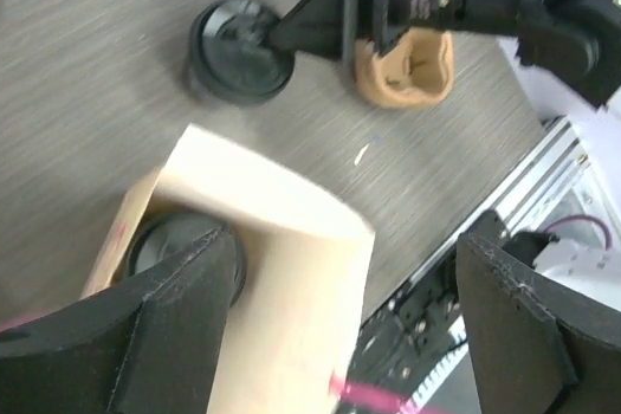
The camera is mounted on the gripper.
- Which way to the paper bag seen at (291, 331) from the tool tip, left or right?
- Left
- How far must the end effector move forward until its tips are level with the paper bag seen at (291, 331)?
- Around 4.3 cm
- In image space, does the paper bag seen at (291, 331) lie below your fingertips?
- Yes
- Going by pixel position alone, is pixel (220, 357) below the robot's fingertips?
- Yes
